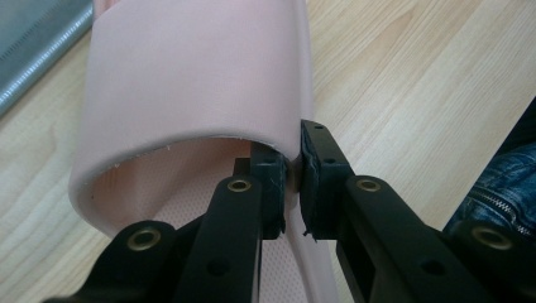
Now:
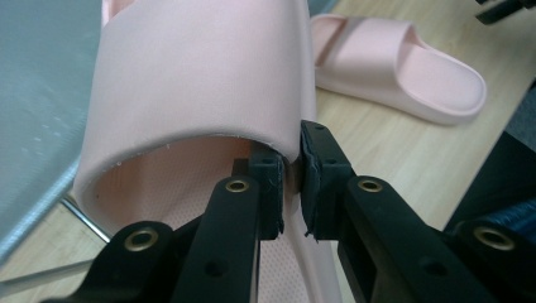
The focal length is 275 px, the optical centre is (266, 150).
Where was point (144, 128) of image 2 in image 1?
moved
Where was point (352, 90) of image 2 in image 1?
out of view
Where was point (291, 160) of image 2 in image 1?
moved
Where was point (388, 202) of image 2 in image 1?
on the gripper
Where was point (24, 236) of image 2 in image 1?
out of view
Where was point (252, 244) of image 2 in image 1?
on the gripper
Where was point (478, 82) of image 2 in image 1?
out of view
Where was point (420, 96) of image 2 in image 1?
out of view
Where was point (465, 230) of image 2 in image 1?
on the gripper
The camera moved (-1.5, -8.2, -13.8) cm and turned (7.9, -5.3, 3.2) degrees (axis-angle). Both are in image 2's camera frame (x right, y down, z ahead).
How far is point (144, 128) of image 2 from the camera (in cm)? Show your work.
In image 1: it moved, so can't triangulate
Depth by eye ≈ 9.4 cm
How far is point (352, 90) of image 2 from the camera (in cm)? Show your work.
In image 1: out of view, so can't triangulate
Depth by eye ≈ 35.4 cm
